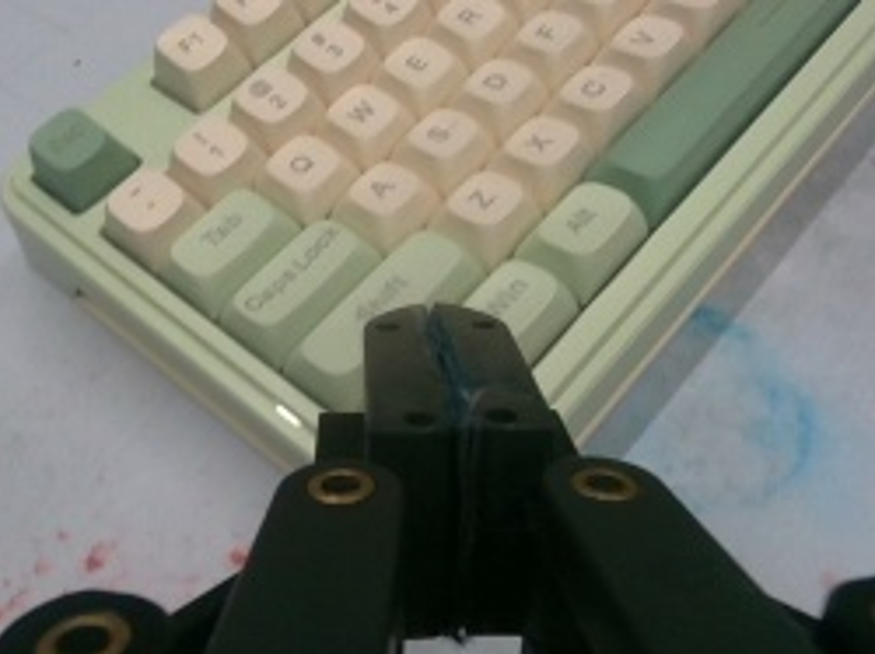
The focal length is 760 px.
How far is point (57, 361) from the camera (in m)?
0.189
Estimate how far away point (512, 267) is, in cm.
14.4
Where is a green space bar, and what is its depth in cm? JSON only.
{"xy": [670, 148], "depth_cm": 15.2}
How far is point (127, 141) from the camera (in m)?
0.179
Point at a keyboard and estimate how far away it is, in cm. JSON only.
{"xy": [526, 159], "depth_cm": 15.4}
